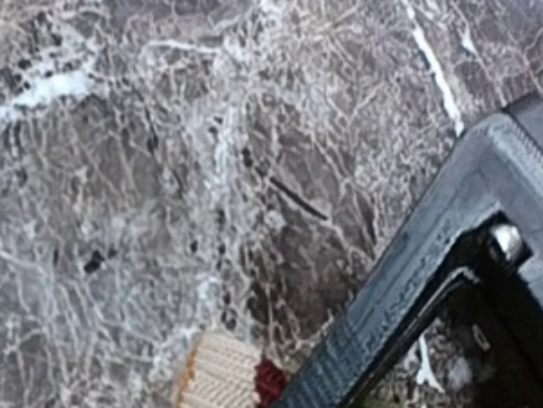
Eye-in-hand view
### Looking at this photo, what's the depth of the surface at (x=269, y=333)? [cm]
roughly 13.1 centimetres

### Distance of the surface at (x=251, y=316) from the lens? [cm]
roughly 13.1 centimetres

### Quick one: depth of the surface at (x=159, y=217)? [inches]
roughly 5.2 inches

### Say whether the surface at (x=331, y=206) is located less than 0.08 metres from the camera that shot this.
no

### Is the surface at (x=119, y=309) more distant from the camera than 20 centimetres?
no

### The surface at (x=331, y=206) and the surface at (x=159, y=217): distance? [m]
roughly 0.045 metres

